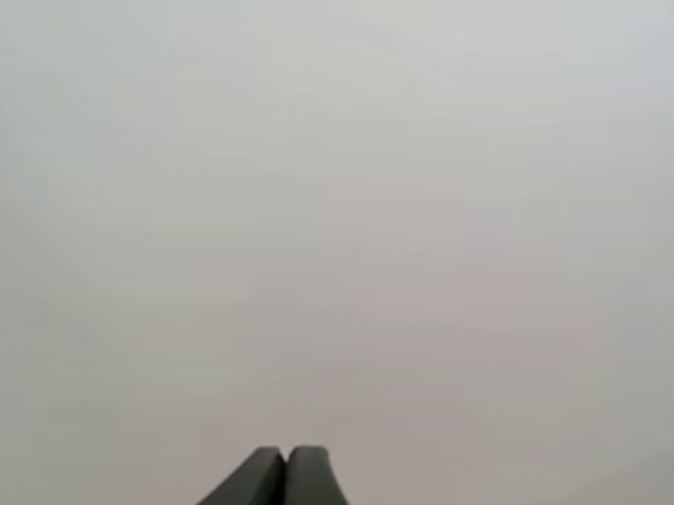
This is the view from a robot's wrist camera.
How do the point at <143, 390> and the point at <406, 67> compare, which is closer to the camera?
The point at <406, 67>
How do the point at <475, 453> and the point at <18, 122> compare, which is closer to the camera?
The point at <475, 453>
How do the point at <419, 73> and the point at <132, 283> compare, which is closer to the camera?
The point at <419, 73>
